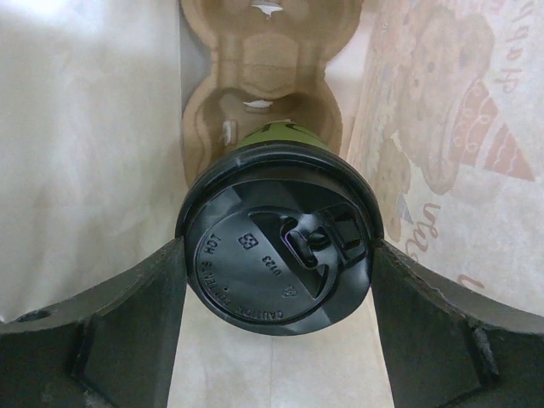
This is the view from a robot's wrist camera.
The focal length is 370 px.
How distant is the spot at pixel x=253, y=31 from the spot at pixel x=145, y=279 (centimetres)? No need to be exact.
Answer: 16 centimetres.
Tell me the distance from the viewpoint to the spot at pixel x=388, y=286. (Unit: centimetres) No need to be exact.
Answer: 12 centimetres.
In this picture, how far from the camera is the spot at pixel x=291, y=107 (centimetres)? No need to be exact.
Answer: 23 centimetres.
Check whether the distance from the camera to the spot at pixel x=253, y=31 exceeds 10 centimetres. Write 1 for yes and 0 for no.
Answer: 1
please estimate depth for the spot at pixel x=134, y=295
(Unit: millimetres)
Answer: 91 millimetres.
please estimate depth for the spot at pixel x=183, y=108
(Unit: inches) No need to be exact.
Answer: 9 inches.
